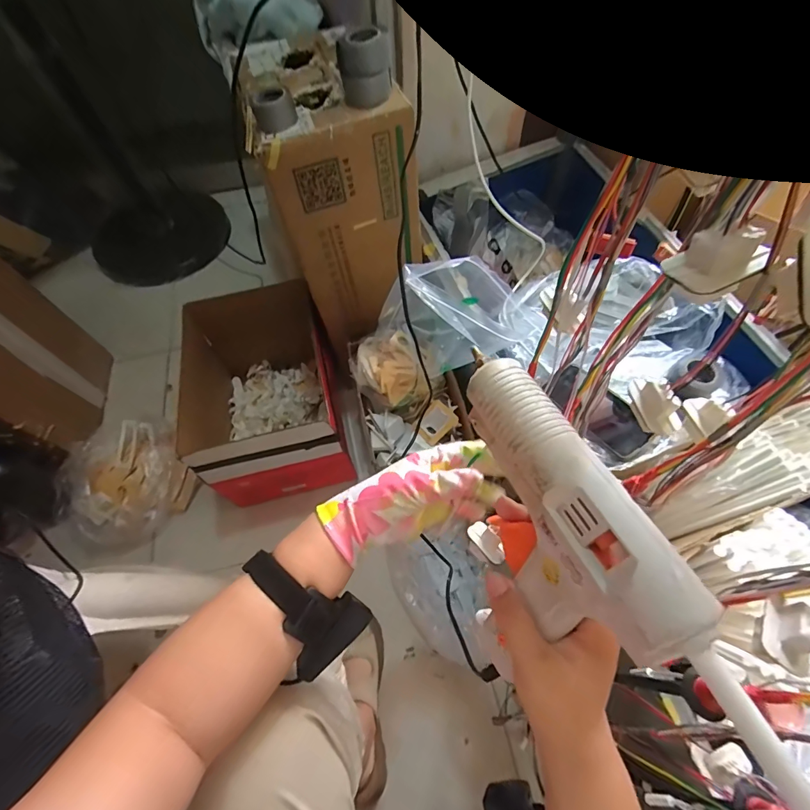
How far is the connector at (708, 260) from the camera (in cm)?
18.6
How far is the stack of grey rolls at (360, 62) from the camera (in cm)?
52.8
